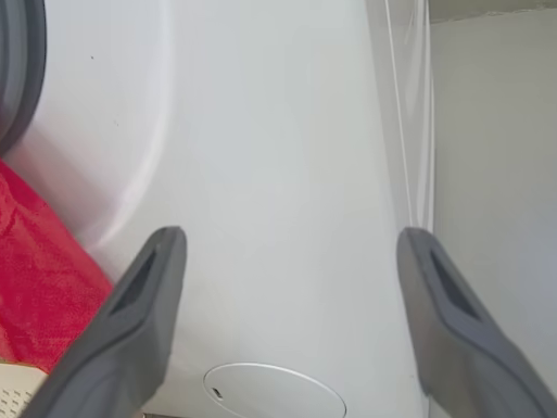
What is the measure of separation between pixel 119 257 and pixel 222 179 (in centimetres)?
9.9

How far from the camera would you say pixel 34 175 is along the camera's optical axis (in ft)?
0.99

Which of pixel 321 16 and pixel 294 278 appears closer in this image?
pixel 321 16

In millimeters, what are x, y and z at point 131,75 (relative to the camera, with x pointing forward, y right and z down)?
(229, -65, -59)

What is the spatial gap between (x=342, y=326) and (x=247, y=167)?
12.0 centimetres

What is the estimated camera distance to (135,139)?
25.2 cm

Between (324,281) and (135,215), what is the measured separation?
0.338ft

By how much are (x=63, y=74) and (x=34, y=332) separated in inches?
6.23

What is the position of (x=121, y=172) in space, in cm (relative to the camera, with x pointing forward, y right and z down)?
(27.3, -8.1, -1.9)

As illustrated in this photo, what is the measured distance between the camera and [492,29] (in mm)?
826

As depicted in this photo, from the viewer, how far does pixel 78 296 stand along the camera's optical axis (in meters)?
0.31

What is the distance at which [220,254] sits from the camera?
0.28 metres

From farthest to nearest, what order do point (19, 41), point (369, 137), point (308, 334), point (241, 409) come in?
1. point (241, 409)
2. point (308, 334)
3. point (19, 41)
4. point (369, 137)

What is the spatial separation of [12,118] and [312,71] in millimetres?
171

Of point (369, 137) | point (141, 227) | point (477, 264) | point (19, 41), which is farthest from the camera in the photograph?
point (477, 264)

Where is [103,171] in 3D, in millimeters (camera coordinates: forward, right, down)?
(280, -92, -20)

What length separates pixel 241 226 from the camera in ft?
0.86

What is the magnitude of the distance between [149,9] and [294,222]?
0.373 ft

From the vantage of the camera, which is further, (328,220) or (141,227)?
(141,227)

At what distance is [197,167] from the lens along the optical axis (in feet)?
0.78

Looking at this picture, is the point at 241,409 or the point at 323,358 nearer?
the point at 323,358

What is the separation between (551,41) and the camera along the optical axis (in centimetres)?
76.0

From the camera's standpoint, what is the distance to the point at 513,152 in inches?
24.69
